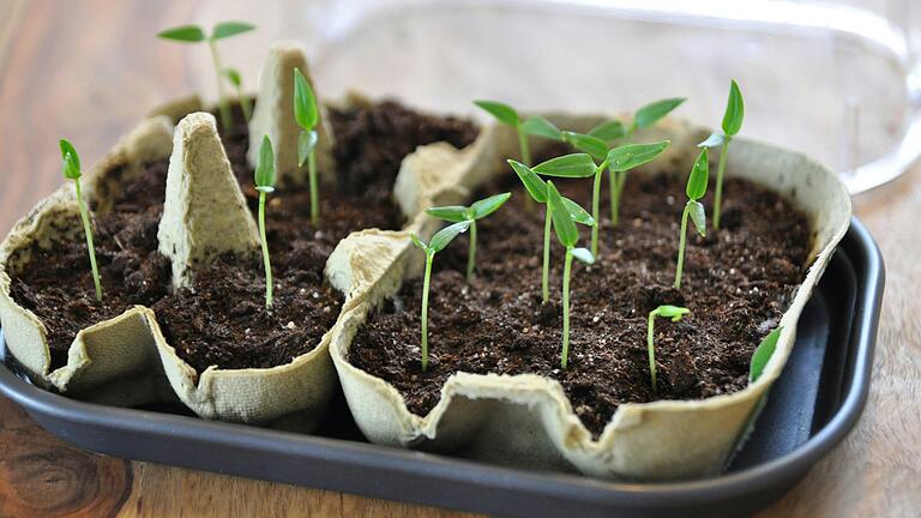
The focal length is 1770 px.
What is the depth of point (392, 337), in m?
0.467
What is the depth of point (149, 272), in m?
0.482
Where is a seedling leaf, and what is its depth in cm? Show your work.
Location: (561, 218)
Edge pixels: (548, 181), (571, 247)
Apparent size = sqrt((571 - 548)**2 + (247 - 181)**2) = 70 px
Real size ~ 1.7 cm
Distance from the camera = focal length * real size / apparent size = 1770 * 1.7 / 70 = 43.0 cm
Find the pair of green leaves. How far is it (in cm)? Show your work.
Location: (200, 34)
Edge pixels: (157, 36), (254, 26)
Apparent size = sqrt((254 - 157)**2 + (36 - 26)**2) = 98 px
Real size ~ 3.0 cm
Distance from the camera = focal length * real size / apparent size = 1770 * 3.0 / 98 = 54.2 cm
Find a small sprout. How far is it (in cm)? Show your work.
Location: (571, 251)
Edge pixels: (549, 181), (566, 363)
Apparent size = sqrt((566 - 549)**2 + (363 - 181)**2) = 183 px
Real size ~ 4.6 cm
Distance from the camera = focal length * real size / apparent size = 1770 * 4.6 / 183 = 44.5 cm
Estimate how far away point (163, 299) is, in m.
0.473
